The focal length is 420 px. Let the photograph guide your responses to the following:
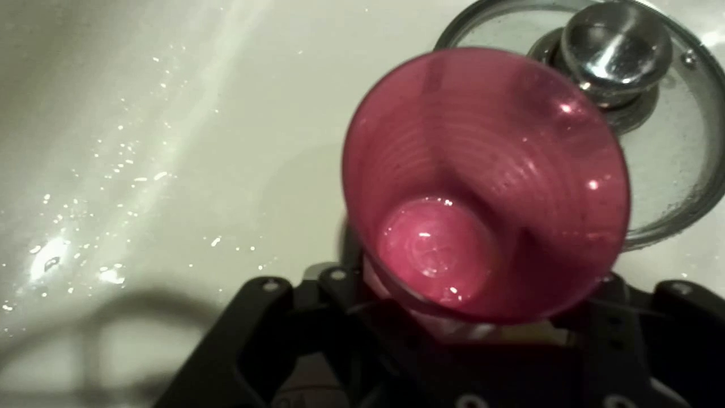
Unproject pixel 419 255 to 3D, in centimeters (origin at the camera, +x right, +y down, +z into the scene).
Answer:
(2.4, 2.1, 17.8)

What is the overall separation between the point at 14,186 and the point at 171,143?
0.07 meters

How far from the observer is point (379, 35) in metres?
0.23

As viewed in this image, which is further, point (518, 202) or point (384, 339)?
point (518, 202)

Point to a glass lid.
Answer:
[668, 175]

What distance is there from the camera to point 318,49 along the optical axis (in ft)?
0.75

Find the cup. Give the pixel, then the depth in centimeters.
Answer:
[487, 170], 15.7 centimeters

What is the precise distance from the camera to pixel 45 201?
185mm

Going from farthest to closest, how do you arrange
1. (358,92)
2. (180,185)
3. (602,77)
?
(358,92) > (180,185) > (602,77)

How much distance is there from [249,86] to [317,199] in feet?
0.24

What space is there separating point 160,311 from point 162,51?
0.432 feet

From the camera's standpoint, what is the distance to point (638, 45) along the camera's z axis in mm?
168

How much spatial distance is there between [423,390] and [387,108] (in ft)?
0.27

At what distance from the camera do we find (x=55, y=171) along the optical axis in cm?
18.6

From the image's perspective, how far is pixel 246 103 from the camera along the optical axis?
213 millimetres

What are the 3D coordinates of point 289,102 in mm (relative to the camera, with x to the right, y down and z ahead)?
(-39, -53, 214)

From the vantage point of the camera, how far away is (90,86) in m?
0.19

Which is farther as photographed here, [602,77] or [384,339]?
[602,77]

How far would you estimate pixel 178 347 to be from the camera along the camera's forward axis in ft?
0.55
